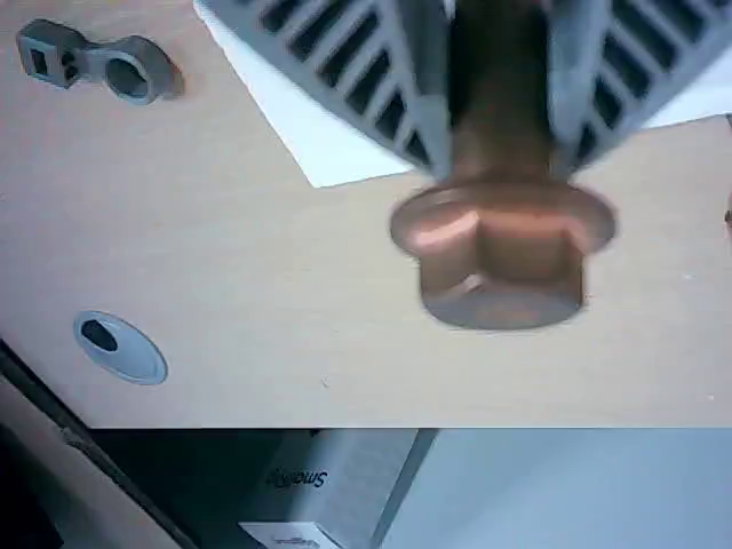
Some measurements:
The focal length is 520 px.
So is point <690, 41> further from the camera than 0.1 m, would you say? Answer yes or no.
no
